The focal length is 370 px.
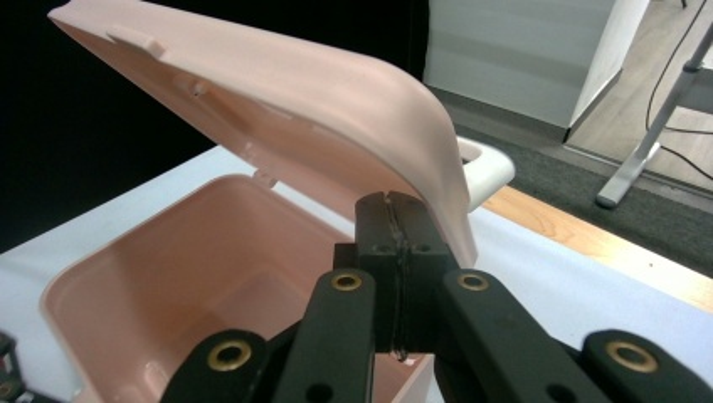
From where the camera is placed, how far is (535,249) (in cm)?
38.8

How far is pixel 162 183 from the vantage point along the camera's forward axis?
0.51 metres

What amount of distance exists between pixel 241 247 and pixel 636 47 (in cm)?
284.8

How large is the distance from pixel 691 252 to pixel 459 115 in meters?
1.05

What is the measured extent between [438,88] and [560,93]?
1.948 feet

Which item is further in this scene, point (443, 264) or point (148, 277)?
point (148, 277)

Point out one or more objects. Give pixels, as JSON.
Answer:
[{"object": "white handle", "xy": [485, 172]}]

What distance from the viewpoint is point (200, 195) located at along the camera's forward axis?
0.30 meters

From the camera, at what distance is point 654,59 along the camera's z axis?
6.999 feet

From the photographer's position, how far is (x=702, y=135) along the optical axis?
5.177 ft

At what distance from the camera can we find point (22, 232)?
68.4 cm

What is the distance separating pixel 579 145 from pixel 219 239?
5.539 feet

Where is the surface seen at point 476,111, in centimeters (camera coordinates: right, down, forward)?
(59.8, -44.3, 180.6)

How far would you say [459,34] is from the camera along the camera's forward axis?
1.64 m

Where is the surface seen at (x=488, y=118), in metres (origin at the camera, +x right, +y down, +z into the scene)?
(0.645, -0.403, 1.775)

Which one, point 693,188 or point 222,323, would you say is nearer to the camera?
point 222,323

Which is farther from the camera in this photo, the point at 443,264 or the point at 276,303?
the point at 276,303

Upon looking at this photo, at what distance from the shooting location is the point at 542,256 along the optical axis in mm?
381
